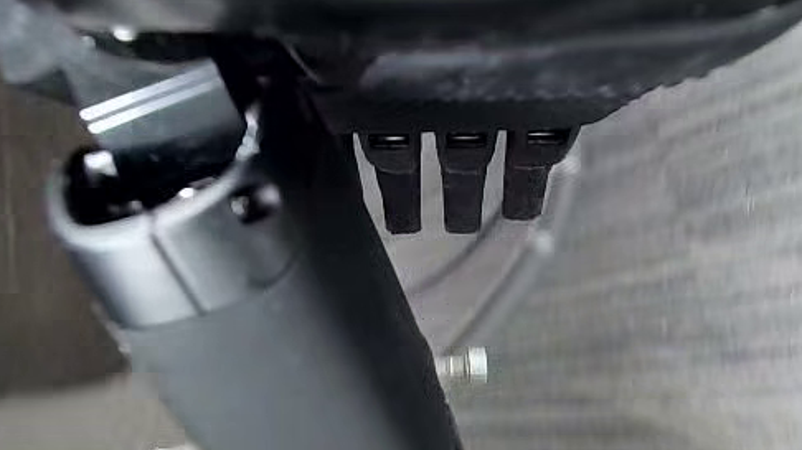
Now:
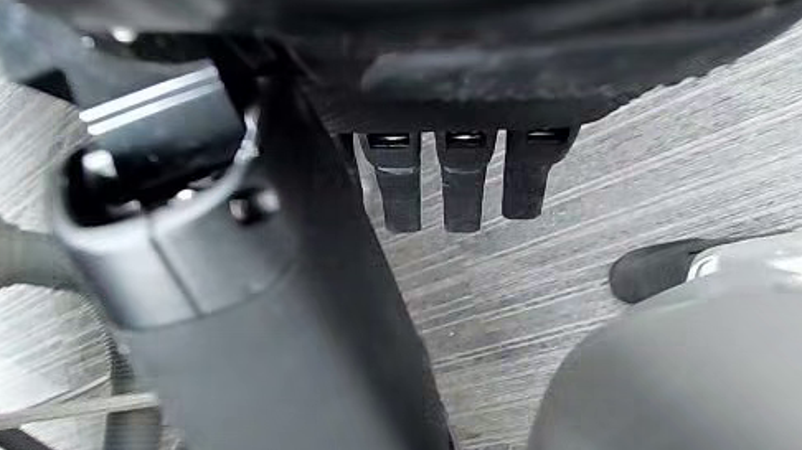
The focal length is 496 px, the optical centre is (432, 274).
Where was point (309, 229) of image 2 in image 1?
on the gripper
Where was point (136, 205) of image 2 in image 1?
on the gripper
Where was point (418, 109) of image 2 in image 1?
on the gripper
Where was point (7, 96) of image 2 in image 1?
hidden
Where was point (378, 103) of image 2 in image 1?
on the gripper
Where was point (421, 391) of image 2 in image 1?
on the gripper
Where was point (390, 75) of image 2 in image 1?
on the gripper
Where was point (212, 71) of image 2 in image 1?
on the gripper
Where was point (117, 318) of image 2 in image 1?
on the gripper
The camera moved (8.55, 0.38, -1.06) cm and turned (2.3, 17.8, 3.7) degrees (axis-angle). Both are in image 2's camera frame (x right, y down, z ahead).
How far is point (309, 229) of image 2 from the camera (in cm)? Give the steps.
Match in image 1: it moves with the camera, so can't triangulate
Depth ≈ 5.3 cm
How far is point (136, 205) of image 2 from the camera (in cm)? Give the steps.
Match in image 1: it moves with the camera, so can't triangulate
Depth ≈ 5.3 cm
